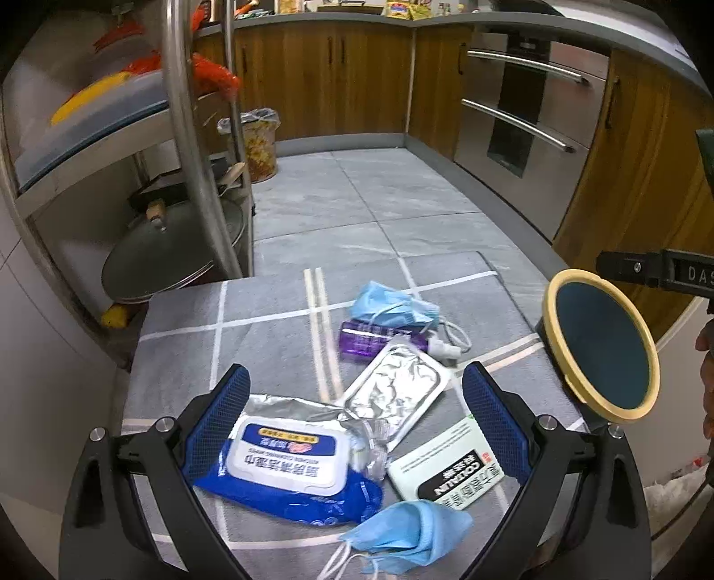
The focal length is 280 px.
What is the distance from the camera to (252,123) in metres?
0.869

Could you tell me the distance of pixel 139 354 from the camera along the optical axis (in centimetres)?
26.0

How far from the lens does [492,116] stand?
0.720 metres

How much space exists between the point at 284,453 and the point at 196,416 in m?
0.143

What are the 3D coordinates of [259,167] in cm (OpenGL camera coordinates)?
(-40.4, 53.0, -103.3)

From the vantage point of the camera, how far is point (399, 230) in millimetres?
834

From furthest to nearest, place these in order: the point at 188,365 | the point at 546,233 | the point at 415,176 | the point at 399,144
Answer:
the point at 399,144, the point at 415,176, the point at 546,233, the point at 188,365

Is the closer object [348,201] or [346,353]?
[346,353]

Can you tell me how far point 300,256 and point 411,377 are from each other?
22.33 inches

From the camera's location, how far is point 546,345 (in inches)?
10.86

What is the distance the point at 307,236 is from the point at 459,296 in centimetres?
56.8

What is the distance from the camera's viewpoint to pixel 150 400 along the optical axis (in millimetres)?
223

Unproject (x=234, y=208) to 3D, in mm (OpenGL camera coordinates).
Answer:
(-245, 173, -506)

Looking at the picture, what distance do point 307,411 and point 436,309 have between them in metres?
0.175

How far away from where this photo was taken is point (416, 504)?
0.443ft

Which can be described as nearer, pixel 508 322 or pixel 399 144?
pixel 508 322

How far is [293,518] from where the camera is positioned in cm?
15.3

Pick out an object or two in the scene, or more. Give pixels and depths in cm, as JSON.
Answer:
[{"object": "blue wet-wipe pack", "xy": [286, 464], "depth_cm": 17.6}, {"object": "steel rack", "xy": [188, 148], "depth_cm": 23.6}, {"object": "foil pouch", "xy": [395, 395], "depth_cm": 23.0}, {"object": "pot lid", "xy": [174, 254], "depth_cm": 39.0}, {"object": "oven", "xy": [521, 108], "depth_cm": 58.3}, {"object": "purple bottle", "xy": [375, 341], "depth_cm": 26.2}]
